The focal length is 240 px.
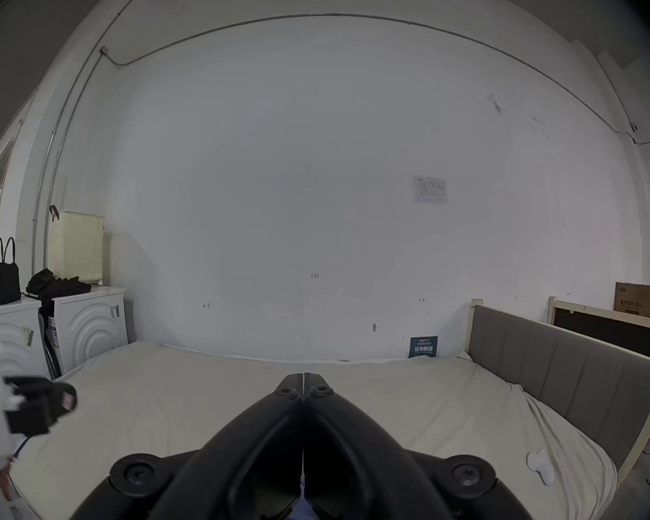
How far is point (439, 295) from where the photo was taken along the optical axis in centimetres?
129.0

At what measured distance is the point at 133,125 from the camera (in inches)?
52.34

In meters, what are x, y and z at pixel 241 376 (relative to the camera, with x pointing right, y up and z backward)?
(-0.365, -0.517, -0.927)

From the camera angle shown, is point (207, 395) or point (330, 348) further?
point (330, 348)

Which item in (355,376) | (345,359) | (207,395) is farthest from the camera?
(345,359)

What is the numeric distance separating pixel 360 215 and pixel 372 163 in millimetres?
325

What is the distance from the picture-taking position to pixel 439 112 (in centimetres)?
131.4

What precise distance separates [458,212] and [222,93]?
1747 mm

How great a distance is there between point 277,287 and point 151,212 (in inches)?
40.21

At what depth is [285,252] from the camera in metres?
1.296

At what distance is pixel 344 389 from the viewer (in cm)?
88.0

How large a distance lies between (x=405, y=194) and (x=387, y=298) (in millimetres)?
600

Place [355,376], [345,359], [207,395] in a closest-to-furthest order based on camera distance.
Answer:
[207,395] < [355,376] < [345,359]

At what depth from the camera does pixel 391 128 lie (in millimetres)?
1312

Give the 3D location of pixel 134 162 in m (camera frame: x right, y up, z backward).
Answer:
(-1.404, 0.772, -1.320)

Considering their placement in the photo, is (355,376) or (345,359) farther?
(345,359)

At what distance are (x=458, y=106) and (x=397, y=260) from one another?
122.6 cm

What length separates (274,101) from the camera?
131.9cm

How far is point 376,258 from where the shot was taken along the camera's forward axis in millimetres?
1297

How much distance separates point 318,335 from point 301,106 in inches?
55.03

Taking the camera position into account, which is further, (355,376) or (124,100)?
(124,100)

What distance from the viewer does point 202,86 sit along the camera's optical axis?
1.330 metres

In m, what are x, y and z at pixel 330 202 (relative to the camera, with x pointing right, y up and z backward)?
(0.032, 0.317, -1.303)
